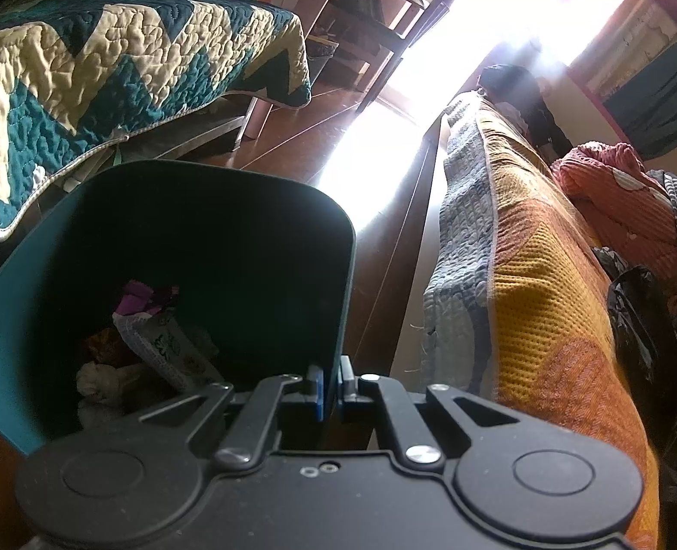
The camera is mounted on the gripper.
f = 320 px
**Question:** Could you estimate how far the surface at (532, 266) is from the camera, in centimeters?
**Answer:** 22.8 centimeters

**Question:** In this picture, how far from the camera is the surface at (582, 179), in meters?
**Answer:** 0.507 meters

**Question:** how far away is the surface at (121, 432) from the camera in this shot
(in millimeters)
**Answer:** 52 millimeters

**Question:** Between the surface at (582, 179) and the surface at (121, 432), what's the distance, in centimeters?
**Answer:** 75.9 centimeters

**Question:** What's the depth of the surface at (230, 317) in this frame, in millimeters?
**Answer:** 240 millimeters

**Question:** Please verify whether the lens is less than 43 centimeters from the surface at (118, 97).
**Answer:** Yes

